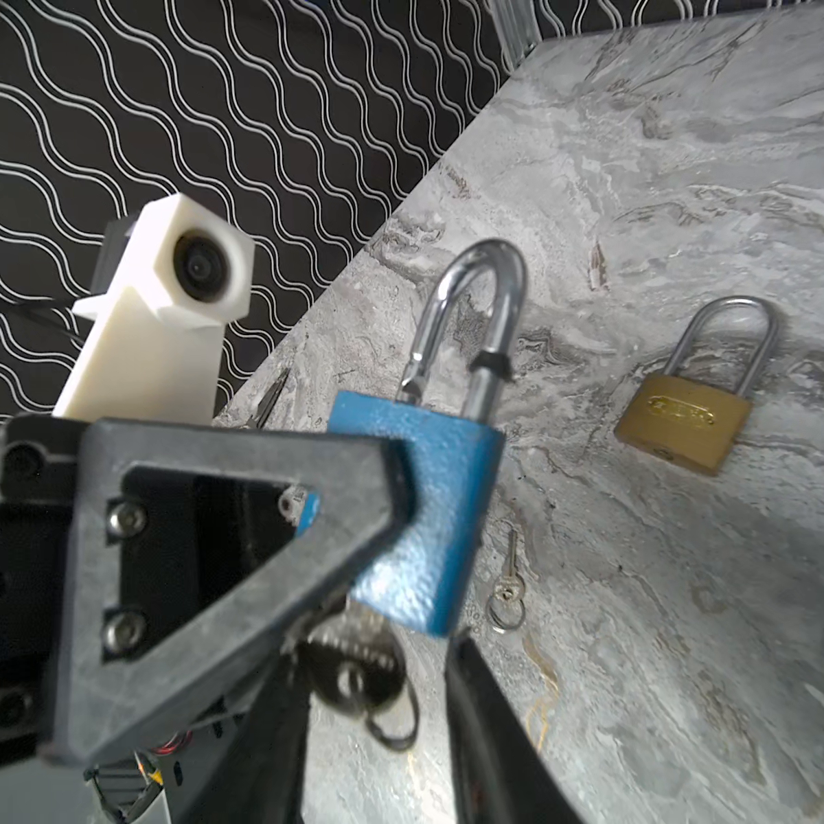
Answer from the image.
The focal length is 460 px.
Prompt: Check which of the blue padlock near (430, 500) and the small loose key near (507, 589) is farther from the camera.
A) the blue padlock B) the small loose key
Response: B

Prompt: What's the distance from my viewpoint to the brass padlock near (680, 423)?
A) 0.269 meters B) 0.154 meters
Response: A

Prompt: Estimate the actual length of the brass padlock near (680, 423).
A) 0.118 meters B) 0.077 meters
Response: A

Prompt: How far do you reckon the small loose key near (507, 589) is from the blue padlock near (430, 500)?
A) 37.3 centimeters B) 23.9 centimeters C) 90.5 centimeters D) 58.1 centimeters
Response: B

